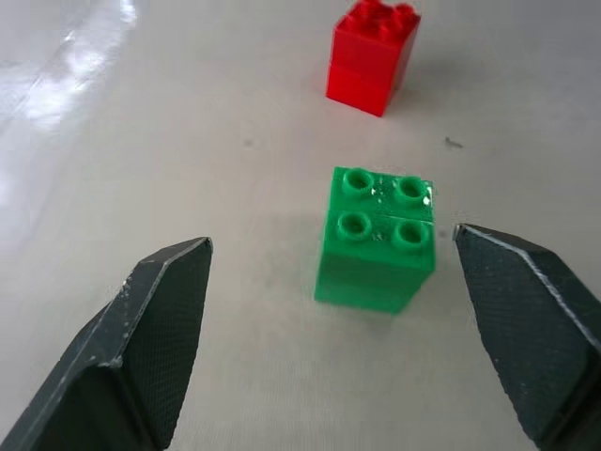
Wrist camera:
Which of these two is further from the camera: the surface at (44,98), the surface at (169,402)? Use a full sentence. For the surface at (44,98) versus the surface at (169,402), the deeper object is the surface at (44,98).
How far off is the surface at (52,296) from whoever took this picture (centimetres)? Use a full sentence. The estimated depth of the surface at (52,296) from the camera is 13.0 cm.
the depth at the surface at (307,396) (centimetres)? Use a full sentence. The camera sees the surface at (307,396) at a depth of 11.3 cm.
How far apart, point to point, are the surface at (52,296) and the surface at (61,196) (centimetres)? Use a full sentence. Going straight from the surface at (52,296) to the surface at (61,196) covers 4.5 cm.
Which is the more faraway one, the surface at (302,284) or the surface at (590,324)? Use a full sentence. In this photo, of the surface at (302,284) and the surface at (590,324), the more distant one is the surface at (302,284).
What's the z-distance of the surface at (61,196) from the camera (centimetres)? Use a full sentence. The photo places the surface at (61,196) at a depth of 15.2 cm.
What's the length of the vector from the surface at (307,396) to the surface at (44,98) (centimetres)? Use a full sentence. The surface at (44,98) lies at a distance from the surface at (307,396) of about 18.8 cm.
